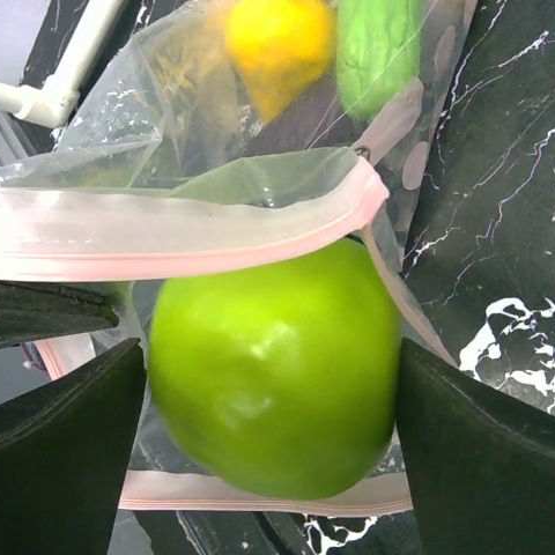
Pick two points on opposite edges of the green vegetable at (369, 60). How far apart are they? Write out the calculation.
Physical size ~ 4.0 cm
Edges: (337, 60), (420, 60)
Size in the image = 420 - 337 = 83 px
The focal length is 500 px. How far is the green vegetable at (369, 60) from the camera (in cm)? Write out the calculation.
Distance from the camera = focal length * physical size / size in the image = 500 * 4.0 / 83 = 24.1 cm
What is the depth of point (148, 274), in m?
0.093
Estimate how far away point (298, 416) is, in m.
0.113
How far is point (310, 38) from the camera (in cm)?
28.6
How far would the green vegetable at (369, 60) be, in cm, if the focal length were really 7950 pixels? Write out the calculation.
Distance from the camera = focal length * physical size / size in the image = 7950 * 4.0 / 83 = 383.1 cm
